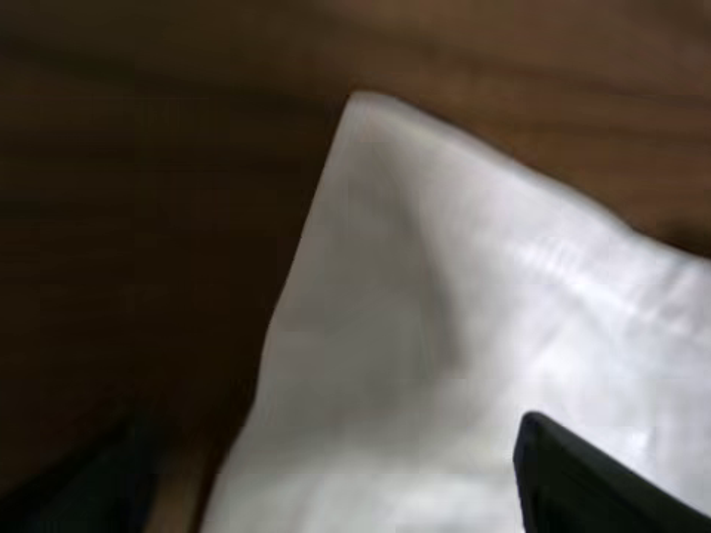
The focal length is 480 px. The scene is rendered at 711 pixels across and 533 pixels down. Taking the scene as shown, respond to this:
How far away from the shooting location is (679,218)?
5.67 inches

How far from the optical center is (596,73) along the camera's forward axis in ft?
0.45

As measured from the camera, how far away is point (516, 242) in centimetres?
12.6

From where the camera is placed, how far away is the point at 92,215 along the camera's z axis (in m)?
0.10

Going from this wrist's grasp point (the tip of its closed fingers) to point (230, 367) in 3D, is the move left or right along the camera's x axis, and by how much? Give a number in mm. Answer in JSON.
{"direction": "left", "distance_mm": 21}

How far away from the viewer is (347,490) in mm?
109

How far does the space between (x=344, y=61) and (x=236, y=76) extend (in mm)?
26

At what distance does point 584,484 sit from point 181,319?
7.8 cm

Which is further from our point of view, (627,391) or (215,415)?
(627,391)

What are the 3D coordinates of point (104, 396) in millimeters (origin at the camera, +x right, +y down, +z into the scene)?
(-51, 26, 94)

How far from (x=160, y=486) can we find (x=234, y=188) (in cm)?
6.5

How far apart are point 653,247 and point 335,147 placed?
0.10 metres

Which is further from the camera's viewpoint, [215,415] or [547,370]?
[547,370]

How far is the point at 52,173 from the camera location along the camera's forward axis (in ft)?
0.30

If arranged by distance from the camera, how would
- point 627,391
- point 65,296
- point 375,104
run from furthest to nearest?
point 627,391 > point 375,104 > point 65,296

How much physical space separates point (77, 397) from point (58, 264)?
0.03m

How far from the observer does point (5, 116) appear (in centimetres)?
9.0

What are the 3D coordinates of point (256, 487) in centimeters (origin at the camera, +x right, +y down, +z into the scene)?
(-2.2, 4.8, 10.3)

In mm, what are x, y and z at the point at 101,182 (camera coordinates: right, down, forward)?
(-52, -17, 95)

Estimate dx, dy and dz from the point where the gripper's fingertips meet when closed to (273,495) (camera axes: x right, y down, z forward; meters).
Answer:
(-0.012, 0.016, 0.009)

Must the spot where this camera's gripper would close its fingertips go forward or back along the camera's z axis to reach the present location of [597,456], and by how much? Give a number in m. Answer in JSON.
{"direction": "back", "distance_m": 0.020}

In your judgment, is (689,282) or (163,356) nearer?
(163,356)

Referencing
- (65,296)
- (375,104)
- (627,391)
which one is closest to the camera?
(65,296)

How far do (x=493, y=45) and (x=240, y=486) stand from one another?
123mm

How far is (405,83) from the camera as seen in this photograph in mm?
118

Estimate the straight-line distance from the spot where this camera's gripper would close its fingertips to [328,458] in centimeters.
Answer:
1.6

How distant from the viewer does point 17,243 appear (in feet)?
0.30
